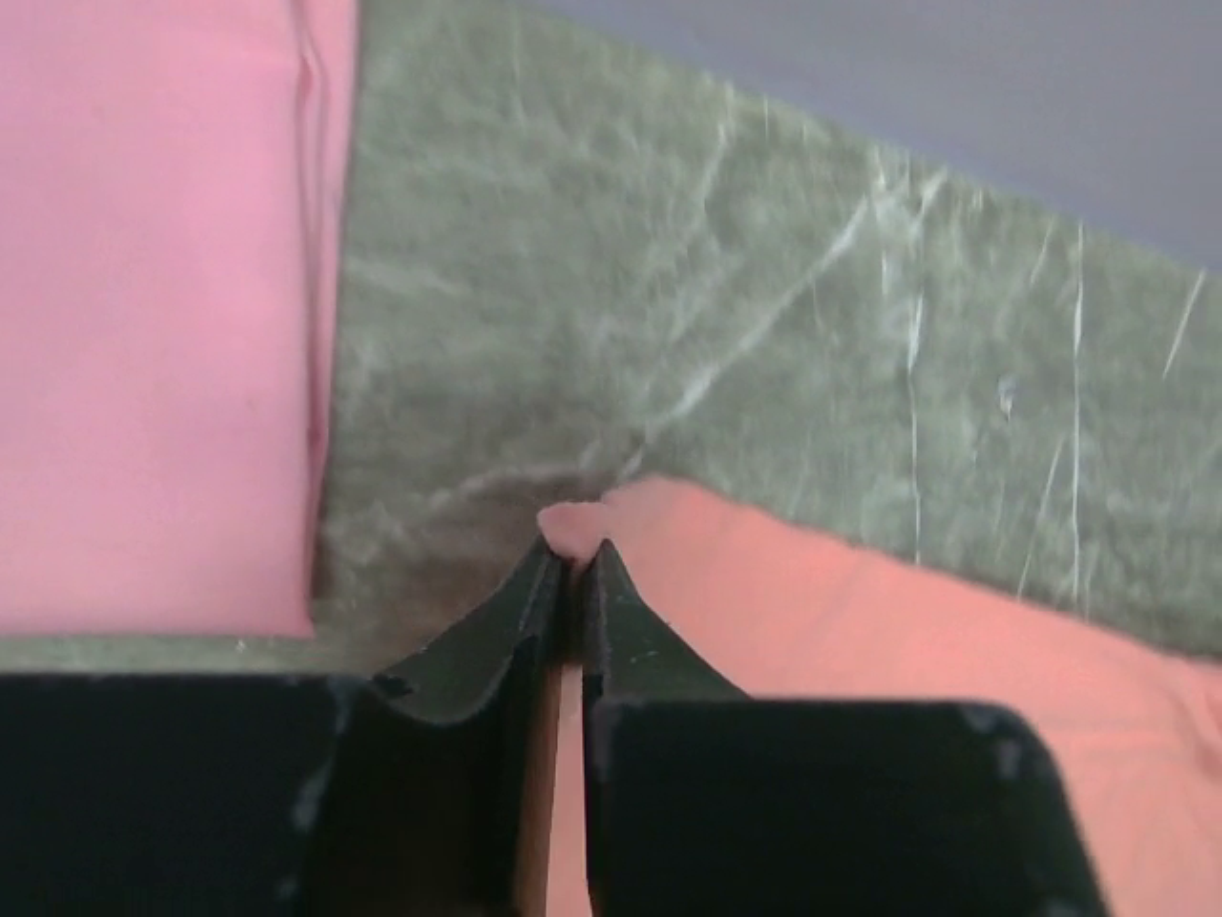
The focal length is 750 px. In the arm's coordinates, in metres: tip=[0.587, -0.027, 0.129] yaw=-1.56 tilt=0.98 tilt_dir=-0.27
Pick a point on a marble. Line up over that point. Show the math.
Marble: pixel (621, 268)
Spot straight below the gripper: (469, 529)
Error right in the image ≈ 0.051 m
Error up in the image ≈ 0.092 m
Image right, in the arm's axes = (cos(yaw), sin(yaw)) = (cos(-1.56), sin(-1.56)) = (0.011, -1.000)
Image up, in the arm's axes = (-sin(yaw), cos(yaw)) = (1.000, 0.011)
Move = error right × image right + error up × image up = 0.051 × (0.011, -1.000) + 0.092 × (1.000, 0.011) = (0.093, -0.050) m
Goal = tip + move = (0.587, -0.027) + (0.093, -0.050) = (0.680, -0.077) m
Length of the move = √(0.093² + (-0.050)²) = 0.106 m
Lined up already (within 0.02 m)? 0.106 ≥ 0.02, so no
